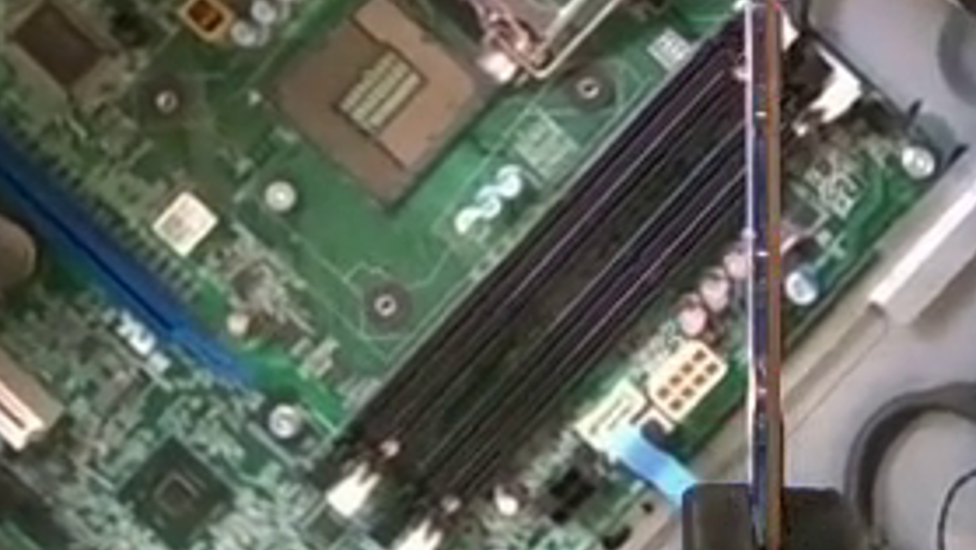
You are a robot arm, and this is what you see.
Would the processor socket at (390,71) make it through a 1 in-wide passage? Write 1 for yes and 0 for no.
0

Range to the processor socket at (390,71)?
Estimated at 13.8 in.

